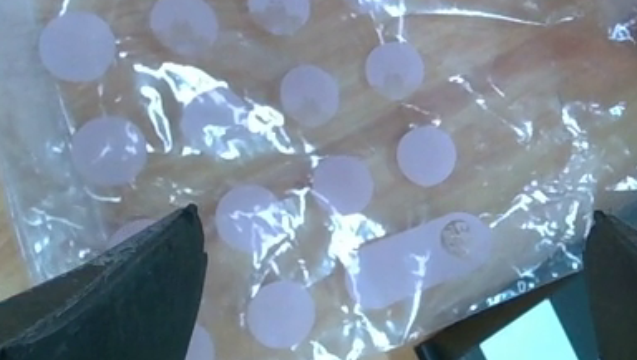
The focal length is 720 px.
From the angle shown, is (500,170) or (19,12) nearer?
(19,12)

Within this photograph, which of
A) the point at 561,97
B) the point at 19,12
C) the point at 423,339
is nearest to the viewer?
the point at 19,12

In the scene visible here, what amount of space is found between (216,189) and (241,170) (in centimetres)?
1.3

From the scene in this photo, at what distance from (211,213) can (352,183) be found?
0.197 feet

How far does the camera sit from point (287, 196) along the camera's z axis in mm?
300

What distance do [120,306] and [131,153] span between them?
0.187 m

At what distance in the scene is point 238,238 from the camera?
0.294 m

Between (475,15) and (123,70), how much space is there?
0.159m

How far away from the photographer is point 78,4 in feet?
0.939

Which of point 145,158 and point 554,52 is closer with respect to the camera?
point 145,158

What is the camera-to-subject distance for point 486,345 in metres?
0.284

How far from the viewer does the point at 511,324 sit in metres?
0.287

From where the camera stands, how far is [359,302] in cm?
30.5

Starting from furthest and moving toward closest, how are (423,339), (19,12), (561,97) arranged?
(561,97)
(423,339)
(19,12)

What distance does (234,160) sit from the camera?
0.972 ft

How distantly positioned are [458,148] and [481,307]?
0.072m

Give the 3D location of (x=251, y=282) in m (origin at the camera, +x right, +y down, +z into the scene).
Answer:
(-0.026, 0.041, 0.295)

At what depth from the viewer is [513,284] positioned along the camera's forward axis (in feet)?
1.022

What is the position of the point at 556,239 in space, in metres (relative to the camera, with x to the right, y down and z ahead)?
(0.111, 0.028, 0.325)

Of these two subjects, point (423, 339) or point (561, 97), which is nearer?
point (423, 339)

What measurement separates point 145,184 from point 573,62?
209 mm

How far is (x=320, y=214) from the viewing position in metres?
0.303

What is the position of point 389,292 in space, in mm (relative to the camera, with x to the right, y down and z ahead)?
(31, 48, 308)
